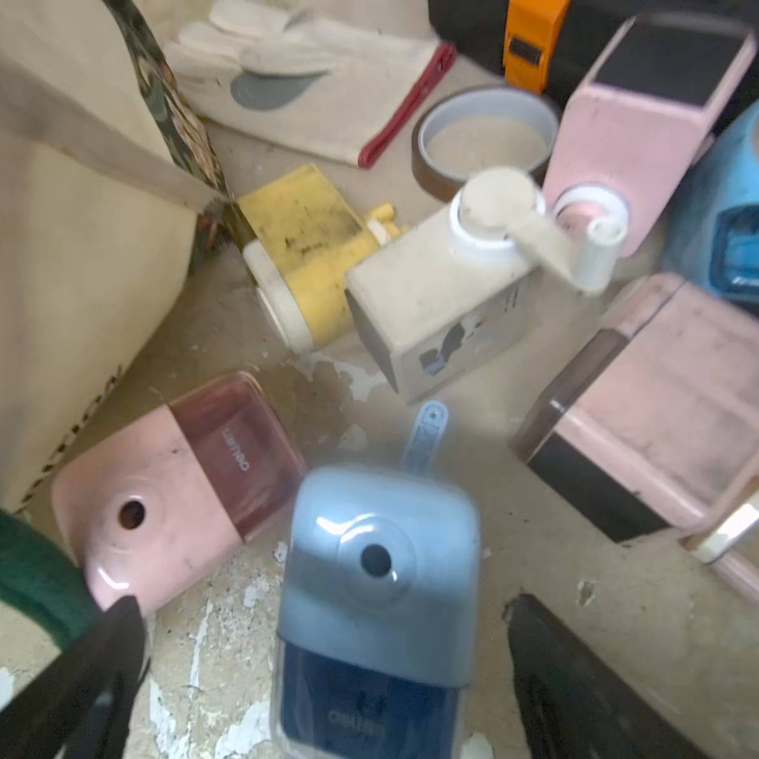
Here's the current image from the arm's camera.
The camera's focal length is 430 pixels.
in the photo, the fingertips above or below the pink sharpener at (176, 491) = Below
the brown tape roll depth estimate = 28.6cm
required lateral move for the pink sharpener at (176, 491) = Left
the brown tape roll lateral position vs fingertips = 10.5cm to the right
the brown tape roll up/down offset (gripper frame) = 11.6cm up
